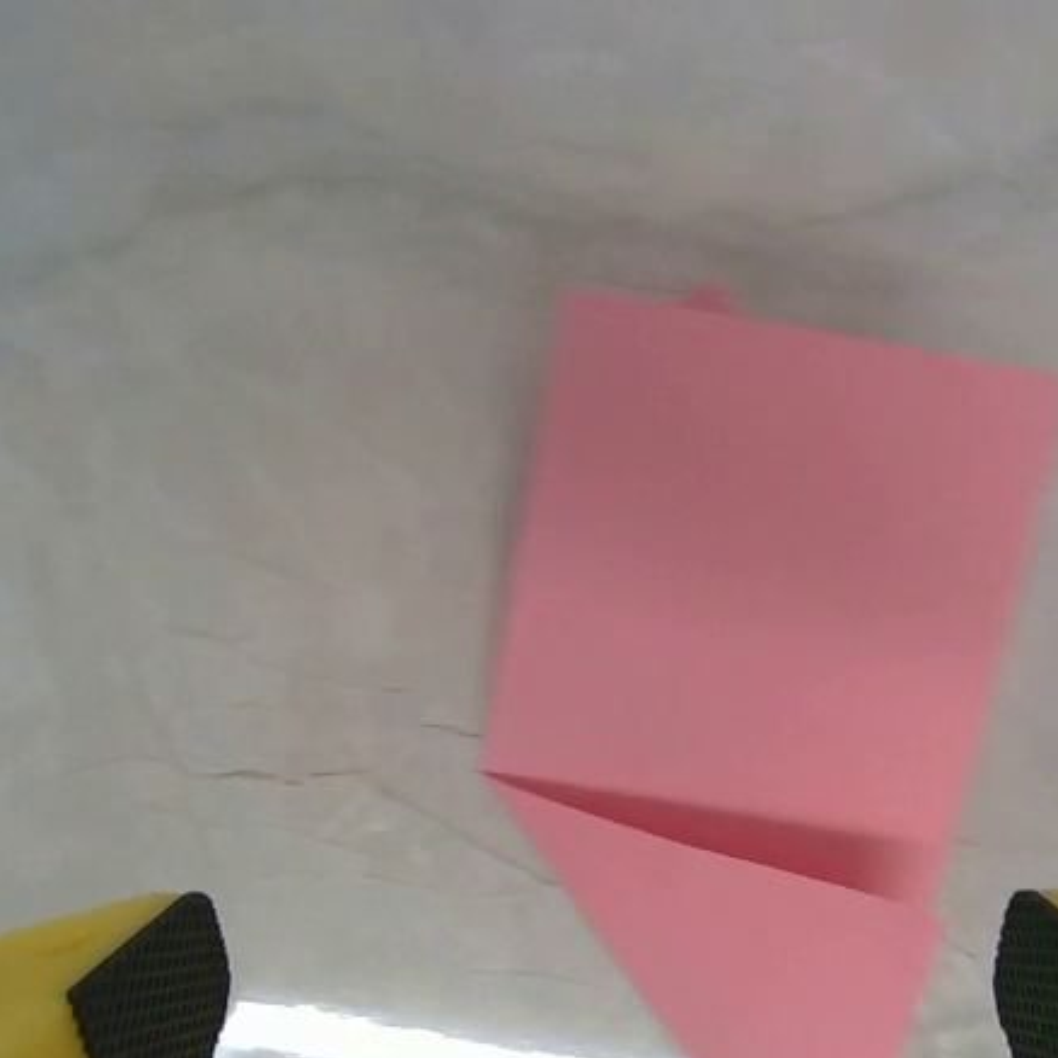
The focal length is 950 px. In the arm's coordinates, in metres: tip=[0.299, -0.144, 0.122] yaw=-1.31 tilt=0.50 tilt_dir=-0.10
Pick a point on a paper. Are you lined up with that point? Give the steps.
Paper: at (776, 520)
Spot straight below the gripper: (508, 762)
Gap right in the image ≈ 0.052 m
Gap up in the image ≈ 0.048 m
Image right, in the arm's axes = (cos(yaw), sin(yaw)) = (cos(-1.31), sin(-1.31)) = (0.258, -0.966)
Image up, in the arm's axes = (-sin(yaw), cos(yaw)) = (0.966, 0.258)
Move = gap right · image right + gap up · image up = 0.052 · (0.258, -0.966) + 0.048 · (0.966, 0.258) = (0.060, -0.038) m
Goal = tip + move = (0.299, -0.144) + (0.060, -0.038) = (0.359, -0.182) m
Length of the move = √(0.060² + (-0.038)²) = 0.071 m
Lined up (within 0.02 m)? 0.071 ≥ 0.02, so no
